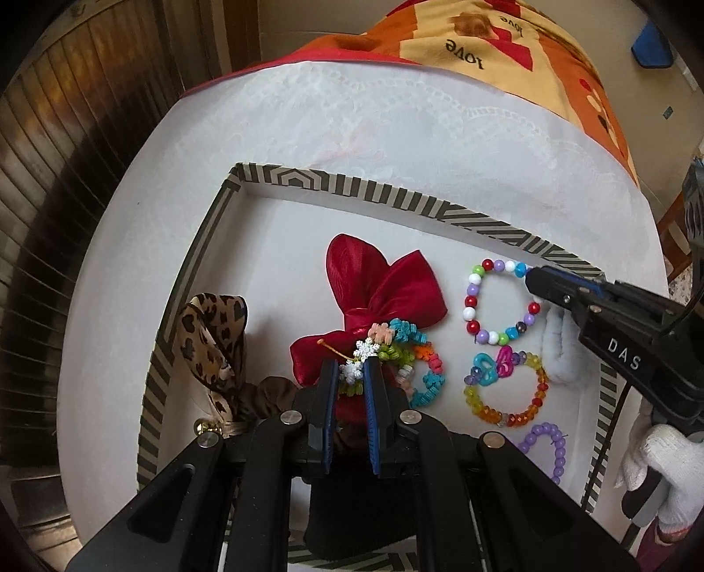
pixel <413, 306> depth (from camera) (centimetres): 15.0
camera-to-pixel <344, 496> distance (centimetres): 8.7
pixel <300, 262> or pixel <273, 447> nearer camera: pixel <273, 447>
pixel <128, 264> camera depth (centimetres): 15.6
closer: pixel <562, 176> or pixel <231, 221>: pixel <231, 221>
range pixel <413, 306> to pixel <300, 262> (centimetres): 7.8
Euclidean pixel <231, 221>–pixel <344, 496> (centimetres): 17.5
